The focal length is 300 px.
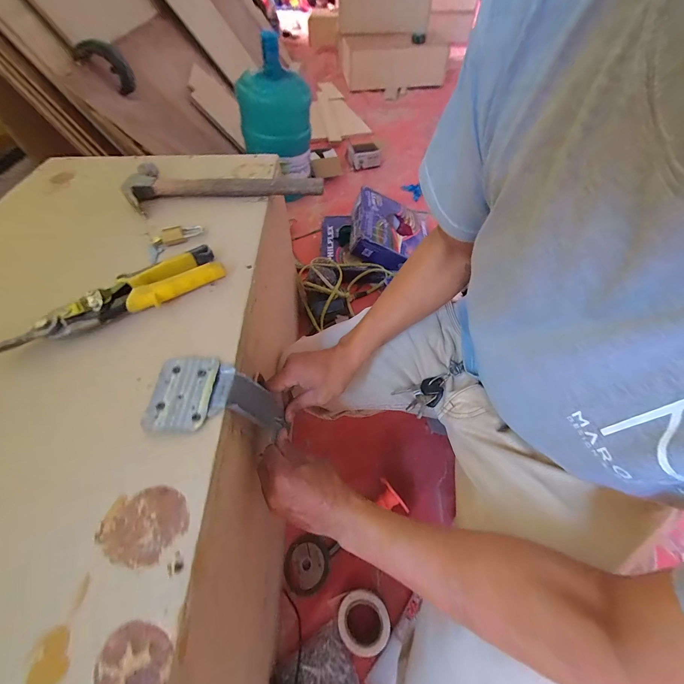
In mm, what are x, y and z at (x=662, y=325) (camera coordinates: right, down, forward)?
(171, -9, 161)

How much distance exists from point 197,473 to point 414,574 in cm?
20.6

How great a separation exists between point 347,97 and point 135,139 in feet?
5.814

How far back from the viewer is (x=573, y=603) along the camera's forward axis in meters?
0.213

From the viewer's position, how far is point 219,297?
1.299 ft

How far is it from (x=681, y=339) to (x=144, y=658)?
0.367m

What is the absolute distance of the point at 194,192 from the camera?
19.39 inches

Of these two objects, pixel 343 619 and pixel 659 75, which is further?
pixel 343 619

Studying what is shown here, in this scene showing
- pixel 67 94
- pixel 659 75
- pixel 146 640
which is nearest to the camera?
pixel 659 75

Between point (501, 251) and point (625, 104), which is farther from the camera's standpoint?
point (501, 251)

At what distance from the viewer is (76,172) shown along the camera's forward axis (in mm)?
523

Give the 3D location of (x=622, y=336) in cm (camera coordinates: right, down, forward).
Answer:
(17.0, -0.3, 18.2)

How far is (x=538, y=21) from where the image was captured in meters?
0.170

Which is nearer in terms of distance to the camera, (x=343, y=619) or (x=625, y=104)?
(x=625, y=104)

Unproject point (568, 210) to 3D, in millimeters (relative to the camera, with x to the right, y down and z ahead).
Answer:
(140, -81, 186)

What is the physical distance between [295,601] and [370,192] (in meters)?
1.046

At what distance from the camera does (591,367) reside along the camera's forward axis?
0.677 ft

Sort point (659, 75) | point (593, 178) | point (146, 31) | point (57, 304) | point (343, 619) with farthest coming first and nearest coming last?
point (146, 31)
point (57, 304)
point (343, 619)
point (593, 178)
point (659, 75)

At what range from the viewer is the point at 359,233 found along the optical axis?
0.859 meters

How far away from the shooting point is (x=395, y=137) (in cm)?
147.4

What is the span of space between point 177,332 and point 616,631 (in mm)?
467

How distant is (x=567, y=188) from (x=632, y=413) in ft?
0.472

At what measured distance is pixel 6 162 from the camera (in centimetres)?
96.5
